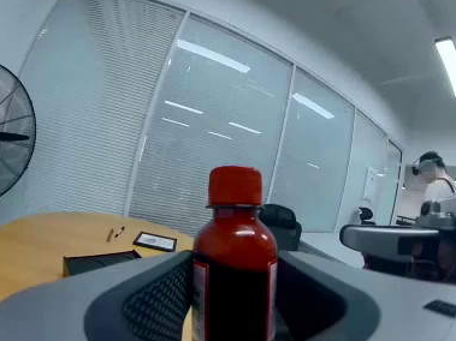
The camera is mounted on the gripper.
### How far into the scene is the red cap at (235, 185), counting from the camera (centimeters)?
8.4 centimeters

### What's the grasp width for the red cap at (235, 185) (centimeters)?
2.5 centimeters

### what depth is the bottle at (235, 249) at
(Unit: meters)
0.075 meters

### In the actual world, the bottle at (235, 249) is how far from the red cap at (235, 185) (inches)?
1.1 inches

